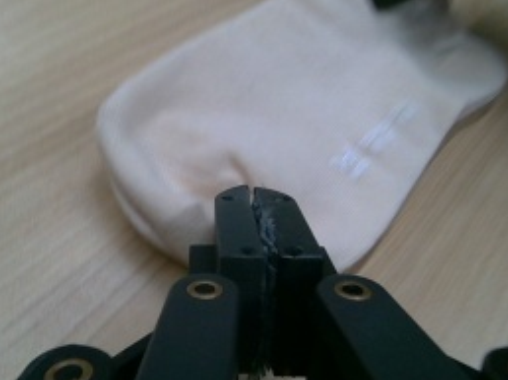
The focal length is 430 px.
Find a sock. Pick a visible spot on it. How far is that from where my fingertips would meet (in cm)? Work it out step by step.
Where the fingertips would meet: at (245, 245), depth: about 11.4 cm
Sock: at (306, 103), depth: about 14.5 cm
Ahead = object depth - fingertip depth = 14.5 - 11.4 = 3.1 cm
Right of the fingertips: about 2.3 cm
Down from the fingertips: about -4.6 cm
Distance = sqrt(ahead^2 + right^2 + down^2) = sqrt(3.1^2 + 2.3^2 + (-4.6)^2) = 6.0 cm
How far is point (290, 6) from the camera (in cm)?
16.5
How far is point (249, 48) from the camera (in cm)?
14.5
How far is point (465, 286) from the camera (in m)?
0.14
